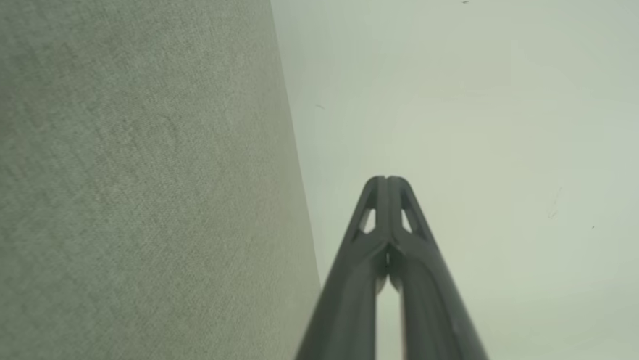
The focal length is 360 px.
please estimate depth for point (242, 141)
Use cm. About 29.8 centimeters from the camera.
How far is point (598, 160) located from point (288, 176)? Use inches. The distance is about 19.1 inches.
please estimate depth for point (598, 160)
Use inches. Estimated at 19.4 inches.
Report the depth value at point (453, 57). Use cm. It's about 47.4 centimeters away.
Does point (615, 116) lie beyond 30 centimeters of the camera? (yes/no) Yes
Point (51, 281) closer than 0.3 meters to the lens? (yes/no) Yes
